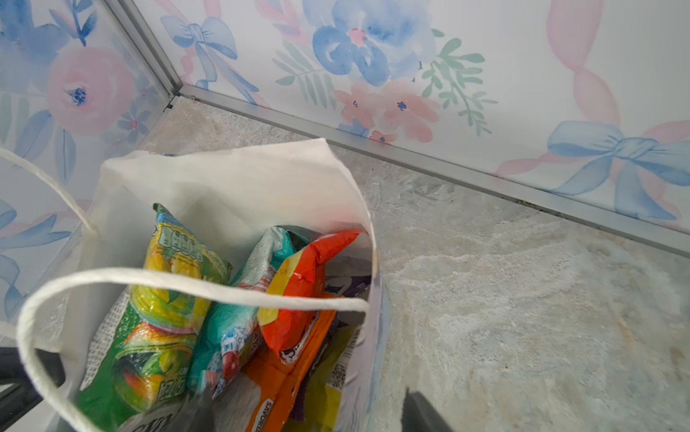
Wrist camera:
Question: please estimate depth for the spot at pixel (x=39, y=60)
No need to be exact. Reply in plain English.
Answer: The spot at pixel (x=39, y=60) sits about 16 inches away.

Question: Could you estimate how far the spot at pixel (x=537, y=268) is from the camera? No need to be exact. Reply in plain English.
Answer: That's 15 inches.

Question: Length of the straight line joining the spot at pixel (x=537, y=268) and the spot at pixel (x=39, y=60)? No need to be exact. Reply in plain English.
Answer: Estimated: 27 inches.

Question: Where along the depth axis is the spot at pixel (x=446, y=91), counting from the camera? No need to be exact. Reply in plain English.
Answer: Looks like 15 inches.

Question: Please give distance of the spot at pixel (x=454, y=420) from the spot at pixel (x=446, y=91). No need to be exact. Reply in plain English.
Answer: That's roughly 13 inches.

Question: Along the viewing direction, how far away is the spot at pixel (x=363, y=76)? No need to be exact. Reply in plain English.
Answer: I'd say 17 inches.

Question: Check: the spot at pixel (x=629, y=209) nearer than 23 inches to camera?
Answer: Yes.

